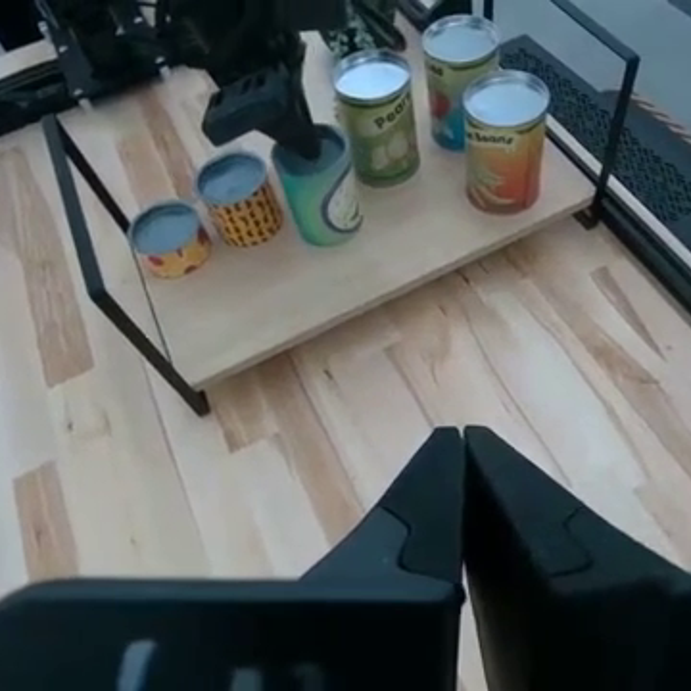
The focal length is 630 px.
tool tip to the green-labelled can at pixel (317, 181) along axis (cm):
42.8
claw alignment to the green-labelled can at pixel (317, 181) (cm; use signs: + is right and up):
[-7.8, 0.6]
